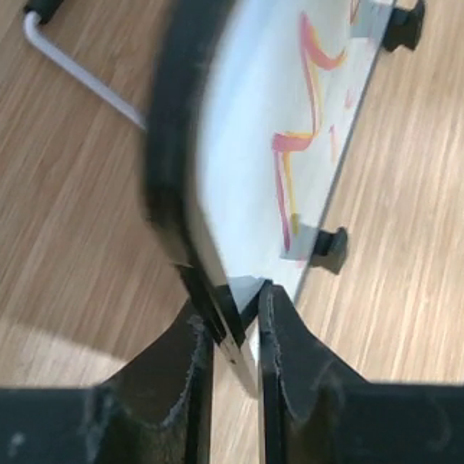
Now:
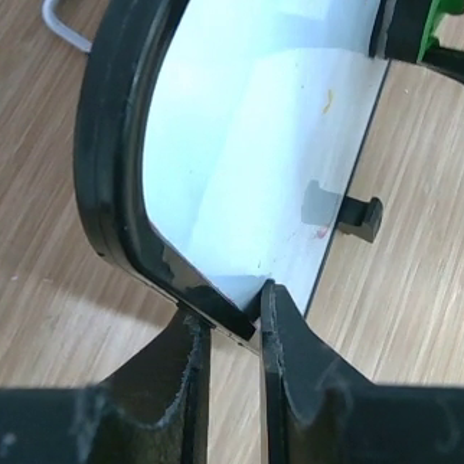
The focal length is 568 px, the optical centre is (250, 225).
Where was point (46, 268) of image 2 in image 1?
[16, 313]
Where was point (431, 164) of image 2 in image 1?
[389, 178]
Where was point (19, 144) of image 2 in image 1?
out of view
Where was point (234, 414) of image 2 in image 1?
[217, 443]
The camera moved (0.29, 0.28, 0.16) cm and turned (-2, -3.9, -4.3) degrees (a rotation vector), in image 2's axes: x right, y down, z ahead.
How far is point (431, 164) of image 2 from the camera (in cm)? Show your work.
Match in image 1: (389, 178)
Lens distortion: small
With the camera's turn undone = (389, 178) rotated by (2, 3.9, 4.3) degrees = (435, 169)
Parallax in y = 169 - 164 = 5 px, too small to triangulate
Depth by eye ≈ 32.8 cm
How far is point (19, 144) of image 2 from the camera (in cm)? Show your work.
Match in image 1: out of view, so can't triangulate
Depth by eye ≈ 20.5 cm
